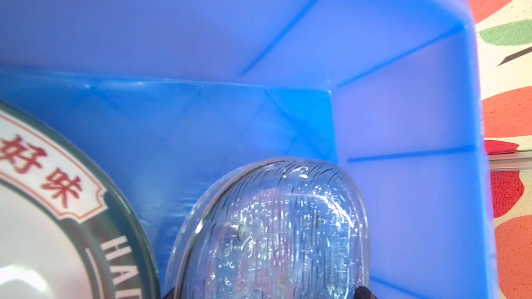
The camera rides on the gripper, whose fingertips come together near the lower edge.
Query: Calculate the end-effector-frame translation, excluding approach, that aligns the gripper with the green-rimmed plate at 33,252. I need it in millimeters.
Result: 90 mm to the left and 25 mm up
